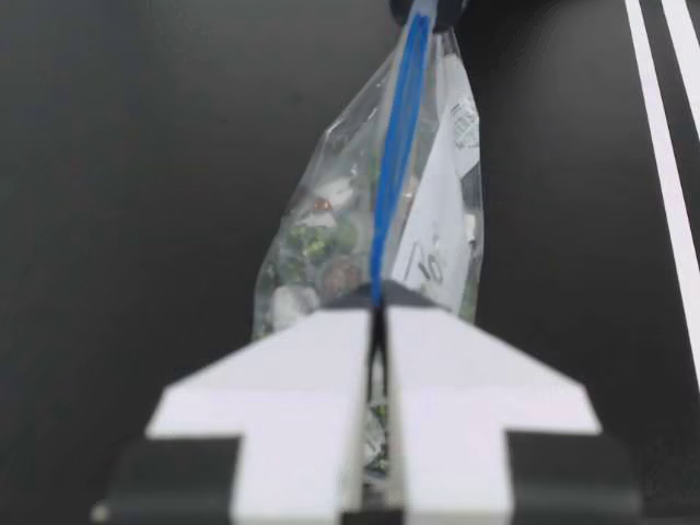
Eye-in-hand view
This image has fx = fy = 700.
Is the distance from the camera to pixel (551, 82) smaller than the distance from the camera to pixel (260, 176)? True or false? false
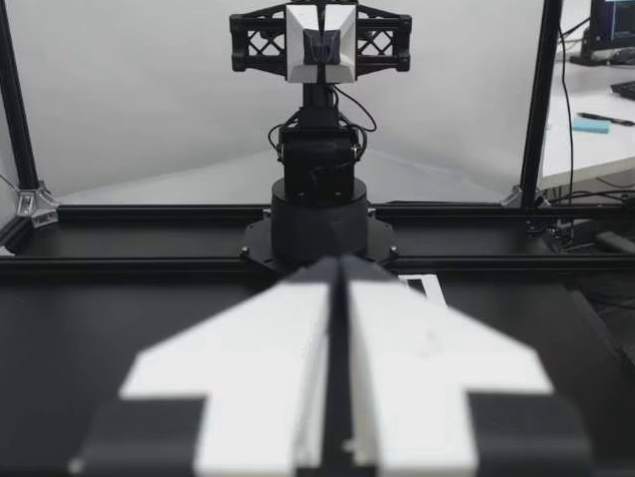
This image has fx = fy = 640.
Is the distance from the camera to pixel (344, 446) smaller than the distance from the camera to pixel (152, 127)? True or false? true
